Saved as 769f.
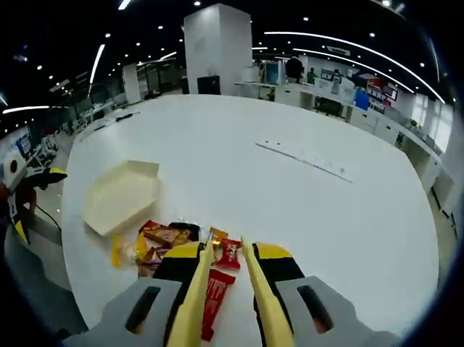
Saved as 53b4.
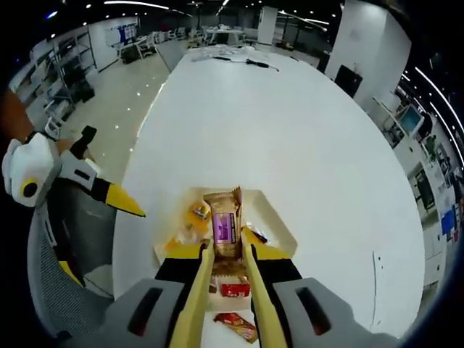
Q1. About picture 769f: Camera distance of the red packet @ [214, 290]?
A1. 5.6 in

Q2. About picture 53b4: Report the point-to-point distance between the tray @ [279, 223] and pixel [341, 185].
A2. 9.1 in

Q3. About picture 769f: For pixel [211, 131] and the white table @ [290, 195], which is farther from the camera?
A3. Pixel [211, 131]

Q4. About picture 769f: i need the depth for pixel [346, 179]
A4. 11.7 in

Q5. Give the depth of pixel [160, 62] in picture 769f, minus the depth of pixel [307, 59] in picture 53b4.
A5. 40.6 in

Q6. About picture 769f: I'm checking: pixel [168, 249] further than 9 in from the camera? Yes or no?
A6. No

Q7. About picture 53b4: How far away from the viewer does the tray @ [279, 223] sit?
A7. 9.1 in

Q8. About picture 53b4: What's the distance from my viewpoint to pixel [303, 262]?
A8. 8.8 in

